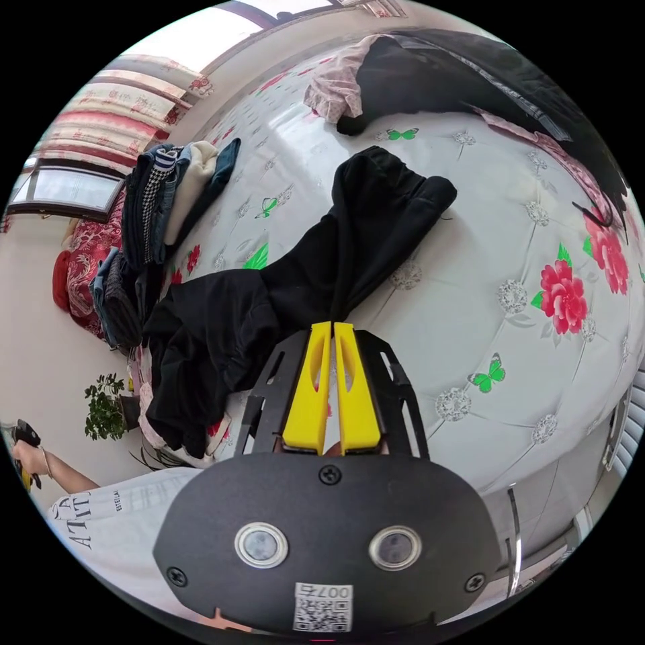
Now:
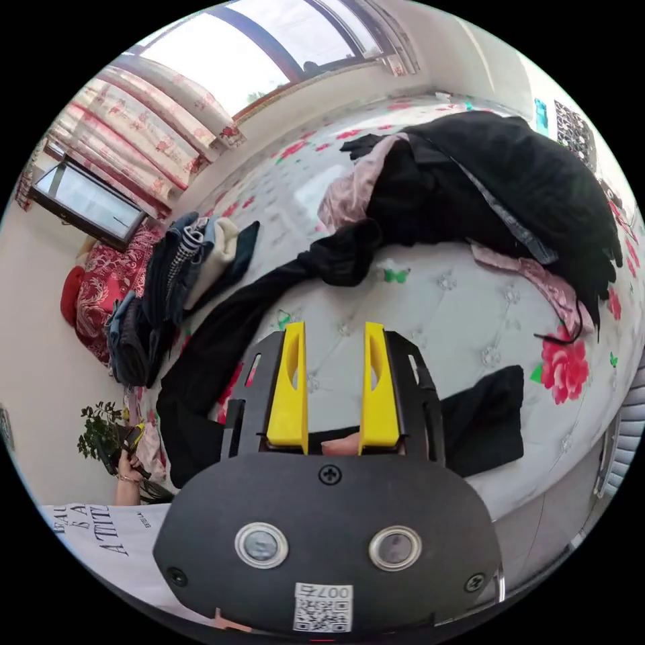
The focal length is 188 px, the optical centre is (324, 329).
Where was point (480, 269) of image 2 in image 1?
[496, 133]
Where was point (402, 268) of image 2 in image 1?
[408, 128]
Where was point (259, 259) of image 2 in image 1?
[241, 166]
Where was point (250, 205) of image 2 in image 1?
[231, 133]
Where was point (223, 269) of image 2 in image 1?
[203, 185]
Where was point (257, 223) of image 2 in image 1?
[238, 140]
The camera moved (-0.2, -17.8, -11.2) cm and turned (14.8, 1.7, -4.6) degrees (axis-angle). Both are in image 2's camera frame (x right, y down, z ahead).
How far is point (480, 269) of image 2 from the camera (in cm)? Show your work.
Same point in image 1: (496, 133)
Lens distortion: too large to triangulate
Depth by eye ≈ 35.7 cm
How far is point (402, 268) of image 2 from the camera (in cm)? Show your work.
Same point in image 1: (408, 128)
Lens distortion: too large to triangulate
Depth by eye ≈ 45.1 cm
